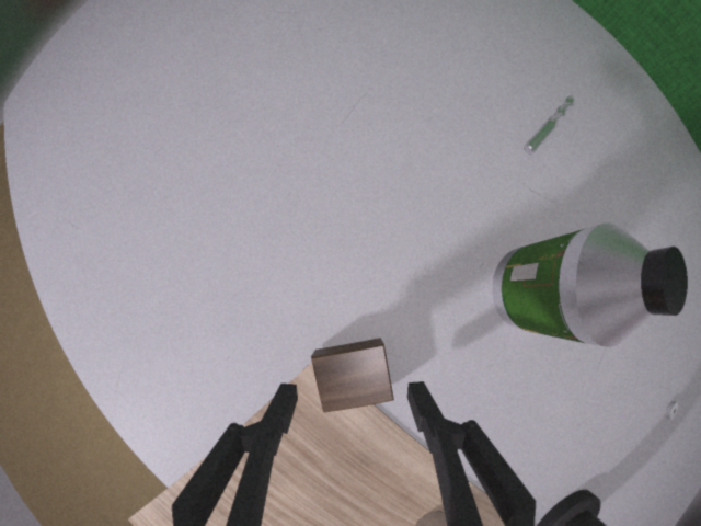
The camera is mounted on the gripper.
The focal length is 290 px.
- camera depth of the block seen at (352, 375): 0.170 m
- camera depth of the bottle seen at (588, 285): 0.103 m
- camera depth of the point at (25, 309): 1.077 m
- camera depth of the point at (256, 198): 0.210 m
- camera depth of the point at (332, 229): 0.207 m
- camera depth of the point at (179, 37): 0.231 m
